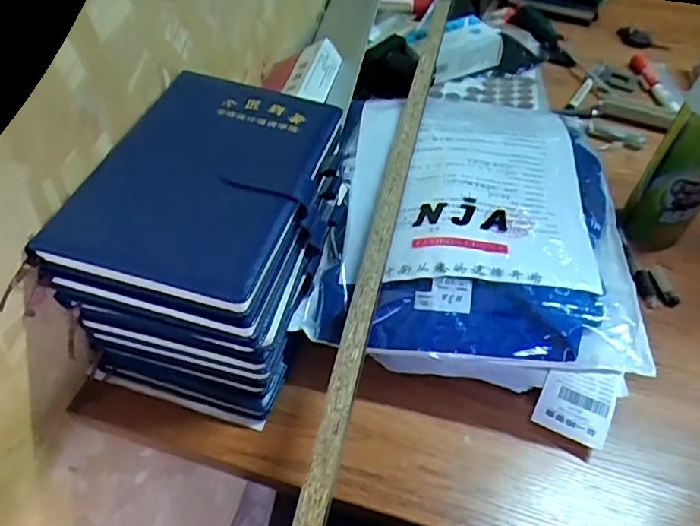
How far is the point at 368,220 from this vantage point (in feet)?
1.629

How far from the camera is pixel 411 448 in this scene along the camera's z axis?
1.493 ft

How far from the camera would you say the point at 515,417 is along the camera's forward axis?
476mm

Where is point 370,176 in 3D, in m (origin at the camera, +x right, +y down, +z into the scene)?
(0.019, -0.079, 0.540)

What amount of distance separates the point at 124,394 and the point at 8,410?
0.300 feet

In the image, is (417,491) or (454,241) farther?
(454,241)

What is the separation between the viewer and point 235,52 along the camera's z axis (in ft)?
1.935

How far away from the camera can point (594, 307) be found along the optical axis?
1.447ft

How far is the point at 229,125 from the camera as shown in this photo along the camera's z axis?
1.441ft

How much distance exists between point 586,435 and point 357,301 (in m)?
0.210

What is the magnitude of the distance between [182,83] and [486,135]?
0.937ft

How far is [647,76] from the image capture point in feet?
2.576

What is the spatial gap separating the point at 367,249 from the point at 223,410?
0.171m

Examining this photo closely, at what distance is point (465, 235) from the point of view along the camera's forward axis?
484mm

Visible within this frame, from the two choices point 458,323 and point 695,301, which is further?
point 695,301

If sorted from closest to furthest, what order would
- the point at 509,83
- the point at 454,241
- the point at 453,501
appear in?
the point at 453,501 < the point at 454,241 < the point at 509,83

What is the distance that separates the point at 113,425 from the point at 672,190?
54.1cm

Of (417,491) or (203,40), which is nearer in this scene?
(417,491)

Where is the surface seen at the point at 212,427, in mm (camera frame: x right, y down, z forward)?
(-107, 128, 458)

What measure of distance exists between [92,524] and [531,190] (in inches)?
19.90

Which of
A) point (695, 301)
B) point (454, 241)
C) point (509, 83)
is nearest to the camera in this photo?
point (454, 241)

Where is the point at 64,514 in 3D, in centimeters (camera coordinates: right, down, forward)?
(-24.2, 21.4, 49.8)

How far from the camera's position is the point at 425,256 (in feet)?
1.538
